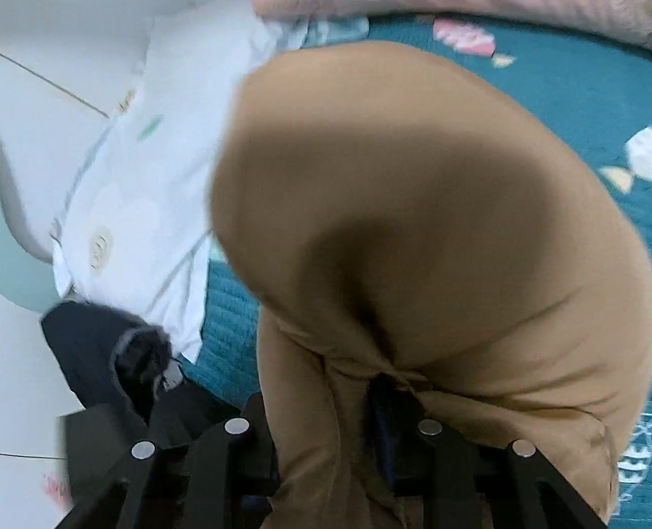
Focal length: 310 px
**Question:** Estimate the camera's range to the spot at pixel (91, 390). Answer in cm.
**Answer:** roughly 37.9 cm

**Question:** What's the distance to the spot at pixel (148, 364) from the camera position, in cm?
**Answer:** roughly 34.2 cm

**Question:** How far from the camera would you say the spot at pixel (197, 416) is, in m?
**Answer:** roughly 0.305 m

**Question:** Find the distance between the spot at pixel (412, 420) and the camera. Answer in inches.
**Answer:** roughly 3.0 in

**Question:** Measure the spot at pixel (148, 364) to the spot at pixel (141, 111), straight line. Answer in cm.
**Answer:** roughly 43.4 cm

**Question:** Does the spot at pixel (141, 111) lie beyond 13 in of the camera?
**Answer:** yes

